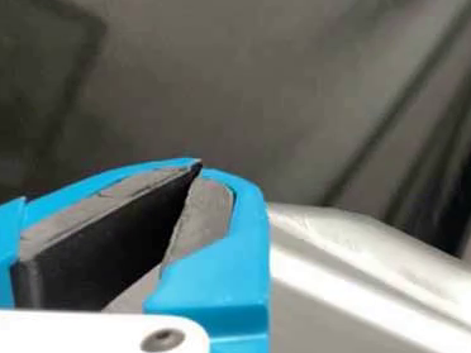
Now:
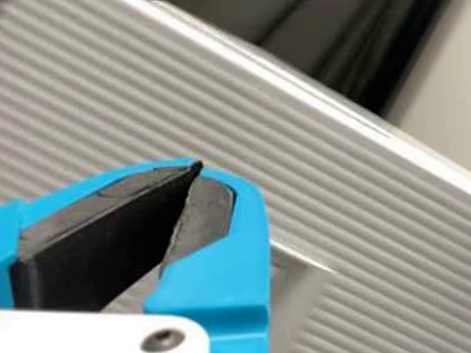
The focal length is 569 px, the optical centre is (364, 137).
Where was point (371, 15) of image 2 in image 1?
[438, 150]
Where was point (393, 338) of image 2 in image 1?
out of view
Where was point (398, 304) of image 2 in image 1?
out of view
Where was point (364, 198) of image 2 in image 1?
out of view
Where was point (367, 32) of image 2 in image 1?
[436, 166]
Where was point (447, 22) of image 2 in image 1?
out of view
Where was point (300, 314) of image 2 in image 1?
out of view
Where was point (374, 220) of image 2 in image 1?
out of view
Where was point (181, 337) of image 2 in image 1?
on the gripper
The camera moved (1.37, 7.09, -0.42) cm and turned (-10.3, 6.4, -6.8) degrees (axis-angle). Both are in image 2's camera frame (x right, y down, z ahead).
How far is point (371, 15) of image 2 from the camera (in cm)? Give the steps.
Same point in image 1: (438, 150)
Lens distortion: small
Without the rotation = (438, 150) rotated by (10.3, -6.4, 6.8) degrees = (379, 52)
Disparity in y = 52 - 15 = 37 px
Pixels from centre = 52 - 137 = -85 px
Depth = (focal length · move down - pixels from centre · move ahead) / disparity = (569 · 7.09 - (-85) · (-0.42)) / 37 = (4034.21 - 35.7) / 37 = 3998.51 / 37 = 108.1 cm
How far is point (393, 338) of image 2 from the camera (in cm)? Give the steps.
Same point in image 1: out of view, so can't triangulate
Depth by eye ≈ 30.5 cm
